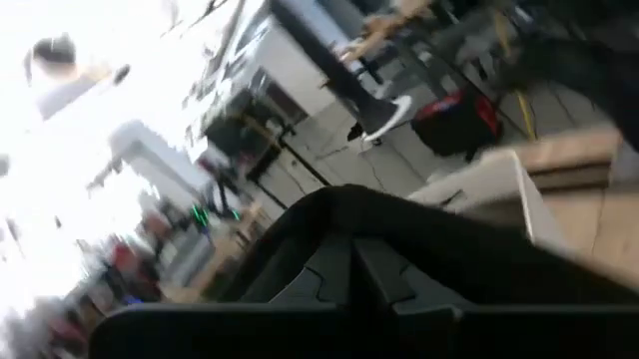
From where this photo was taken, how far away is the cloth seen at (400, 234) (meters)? 0.105
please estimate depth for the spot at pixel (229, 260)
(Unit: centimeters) 265.3
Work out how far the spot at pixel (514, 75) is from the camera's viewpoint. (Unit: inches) 9.6
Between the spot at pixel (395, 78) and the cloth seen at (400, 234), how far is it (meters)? 3.767
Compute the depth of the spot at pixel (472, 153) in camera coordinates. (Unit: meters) 2.285
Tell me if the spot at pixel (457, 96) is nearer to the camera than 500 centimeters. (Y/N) Y
